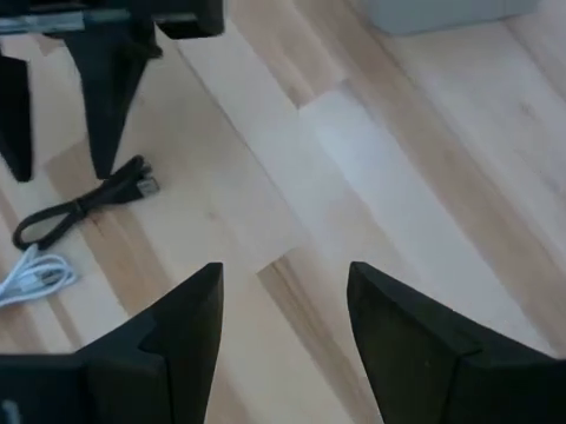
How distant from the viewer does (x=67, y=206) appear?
260mm

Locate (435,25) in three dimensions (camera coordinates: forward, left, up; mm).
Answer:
(283, -109, 134)

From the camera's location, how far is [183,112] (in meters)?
0.277

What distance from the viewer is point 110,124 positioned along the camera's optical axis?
19.4 cm

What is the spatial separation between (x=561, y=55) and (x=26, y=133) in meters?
0.354

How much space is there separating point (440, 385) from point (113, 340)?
54mm

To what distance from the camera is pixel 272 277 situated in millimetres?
264

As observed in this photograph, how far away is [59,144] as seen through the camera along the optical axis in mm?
274

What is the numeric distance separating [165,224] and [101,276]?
5.9 centimetres

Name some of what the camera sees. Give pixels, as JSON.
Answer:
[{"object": "black cable", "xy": [86, 209]}]

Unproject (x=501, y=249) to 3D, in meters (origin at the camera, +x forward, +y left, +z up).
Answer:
(0.267, -0.145, -0.025)

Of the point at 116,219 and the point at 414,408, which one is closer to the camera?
the point at 414,408

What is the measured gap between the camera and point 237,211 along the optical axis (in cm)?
26.9

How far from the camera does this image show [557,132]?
0.276 metres

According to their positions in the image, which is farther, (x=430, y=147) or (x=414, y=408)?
(x=430, y=147)

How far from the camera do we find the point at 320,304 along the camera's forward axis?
262 mm

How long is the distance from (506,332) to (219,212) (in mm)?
207

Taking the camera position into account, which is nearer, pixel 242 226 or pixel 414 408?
pixel 414 408
